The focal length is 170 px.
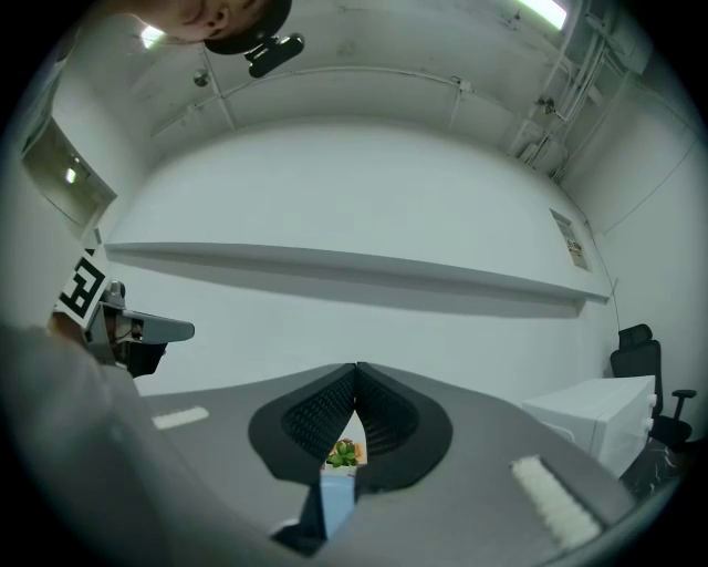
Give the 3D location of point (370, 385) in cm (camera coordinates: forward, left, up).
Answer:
(8.8, -0.8, -6.2)

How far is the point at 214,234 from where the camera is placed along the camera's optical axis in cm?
65.5

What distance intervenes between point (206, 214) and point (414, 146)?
4.690 feet

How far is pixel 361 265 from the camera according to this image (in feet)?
2.305

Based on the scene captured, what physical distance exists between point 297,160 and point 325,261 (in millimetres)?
741

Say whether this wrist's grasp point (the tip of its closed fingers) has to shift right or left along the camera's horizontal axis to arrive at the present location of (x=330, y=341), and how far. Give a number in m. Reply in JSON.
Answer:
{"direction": "left", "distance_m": 0.099}

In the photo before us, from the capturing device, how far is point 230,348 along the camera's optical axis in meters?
0.613

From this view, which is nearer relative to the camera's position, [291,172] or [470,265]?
[470,265]

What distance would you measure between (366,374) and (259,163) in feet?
4.383

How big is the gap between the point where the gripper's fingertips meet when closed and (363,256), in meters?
0.551

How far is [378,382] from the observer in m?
0.081

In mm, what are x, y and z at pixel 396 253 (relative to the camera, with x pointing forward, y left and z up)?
(620, -153, 106)

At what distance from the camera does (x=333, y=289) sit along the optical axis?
2.410ft

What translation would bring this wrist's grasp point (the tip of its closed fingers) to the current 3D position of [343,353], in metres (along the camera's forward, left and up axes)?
(0.522, 0.044, -0.237)

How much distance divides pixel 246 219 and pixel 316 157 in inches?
23.22

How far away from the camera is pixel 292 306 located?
70.1 centimetres

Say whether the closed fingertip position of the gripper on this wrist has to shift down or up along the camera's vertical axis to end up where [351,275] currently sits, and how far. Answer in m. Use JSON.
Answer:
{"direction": "up", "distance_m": 0.079}

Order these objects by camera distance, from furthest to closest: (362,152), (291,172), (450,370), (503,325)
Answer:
(362,152), (291,172), (503,325), (450,370)

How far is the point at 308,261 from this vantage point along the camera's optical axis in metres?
0.730

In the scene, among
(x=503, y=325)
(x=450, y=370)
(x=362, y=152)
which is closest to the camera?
(x=450, y=370)

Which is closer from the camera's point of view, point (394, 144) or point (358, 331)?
point (358, 331)

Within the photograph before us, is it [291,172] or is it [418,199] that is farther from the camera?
[291,172]

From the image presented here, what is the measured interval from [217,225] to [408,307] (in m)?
1.015

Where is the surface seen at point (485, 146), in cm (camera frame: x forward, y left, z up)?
(113.4, -127.9, 133.5)

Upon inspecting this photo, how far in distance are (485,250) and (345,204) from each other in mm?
671

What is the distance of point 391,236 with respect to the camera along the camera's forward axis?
65.0cm

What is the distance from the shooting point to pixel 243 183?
31.68 inches
